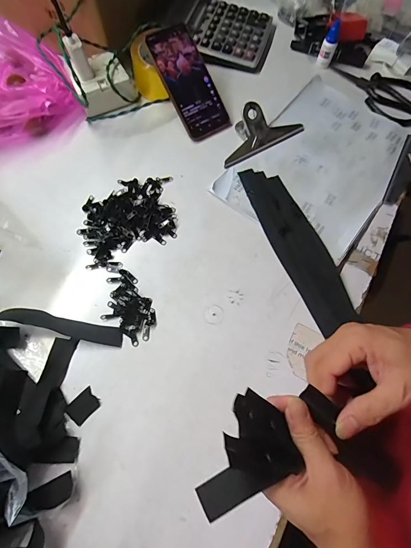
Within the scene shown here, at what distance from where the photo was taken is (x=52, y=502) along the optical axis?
314mm

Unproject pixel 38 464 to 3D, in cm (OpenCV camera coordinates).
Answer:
(-17.6, 20.1, 33.8)

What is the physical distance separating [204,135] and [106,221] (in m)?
0.212

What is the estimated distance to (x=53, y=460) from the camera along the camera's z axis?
33.9 centimetres

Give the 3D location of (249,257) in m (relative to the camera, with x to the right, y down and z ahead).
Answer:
(0.061, -0.023, 0.438)

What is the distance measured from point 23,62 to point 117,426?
1.950ft

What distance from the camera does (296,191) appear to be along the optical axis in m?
0.475

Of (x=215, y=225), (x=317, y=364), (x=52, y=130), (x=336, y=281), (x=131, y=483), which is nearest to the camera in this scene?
(x=317, y=364)

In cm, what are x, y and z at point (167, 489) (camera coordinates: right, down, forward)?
(-4.0, 22.4, 33.2)

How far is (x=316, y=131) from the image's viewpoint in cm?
51.8

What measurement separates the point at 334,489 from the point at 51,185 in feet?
1.657

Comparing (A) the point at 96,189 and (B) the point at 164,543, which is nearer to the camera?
(B) the point at 164,543

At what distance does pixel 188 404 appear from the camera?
362 mm

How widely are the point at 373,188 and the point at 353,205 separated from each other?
0.046 metres

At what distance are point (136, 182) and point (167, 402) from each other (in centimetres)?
31.2

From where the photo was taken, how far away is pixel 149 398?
1.201 feet

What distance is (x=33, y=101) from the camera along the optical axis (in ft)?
1.593

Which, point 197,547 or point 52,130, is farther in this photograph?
point 52,130

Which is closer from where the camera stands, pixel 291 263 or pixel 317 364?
pixel 317 364

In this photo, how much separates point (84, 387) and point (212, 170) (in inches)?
13.90

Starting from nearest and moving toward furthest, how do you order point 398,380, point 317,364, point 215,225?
1. point 398,380
2. point 317,364
3. point 215,225

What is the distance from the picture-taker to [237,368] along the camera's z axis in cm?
37.8

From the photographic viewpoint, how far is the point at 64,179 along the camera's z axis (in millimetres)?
489
